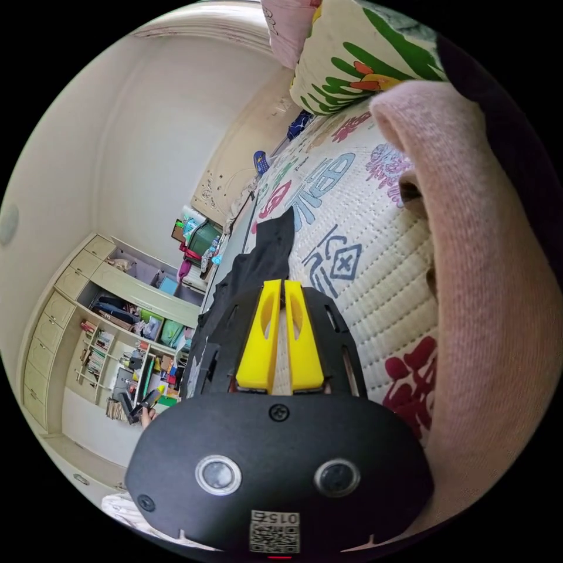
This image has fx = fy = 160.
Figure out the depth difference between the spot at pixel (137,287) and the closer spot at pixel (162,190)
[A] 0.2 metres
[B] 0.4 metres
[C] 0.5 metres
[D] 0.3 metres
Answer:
[C]
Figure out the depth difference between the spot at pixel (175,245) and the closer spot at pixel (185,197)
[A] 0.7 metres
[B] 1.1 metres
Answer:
[A]
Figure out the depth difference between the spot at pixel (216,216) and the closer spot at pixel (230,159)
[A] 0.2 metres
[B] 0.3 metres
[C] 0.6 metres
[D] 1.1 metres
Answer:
[C]
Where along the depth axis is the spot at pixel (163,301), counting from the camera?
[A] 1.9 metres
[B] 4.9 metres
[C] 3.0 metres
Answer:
[C]
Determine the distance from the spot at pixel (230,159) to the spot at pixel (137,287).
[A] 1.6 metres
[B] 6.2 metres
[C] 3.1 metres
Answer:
[C]
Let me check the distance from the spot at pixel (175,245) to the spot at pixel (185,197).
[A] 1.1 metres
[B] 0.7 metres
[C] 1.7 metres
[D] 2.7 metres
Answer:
[A]
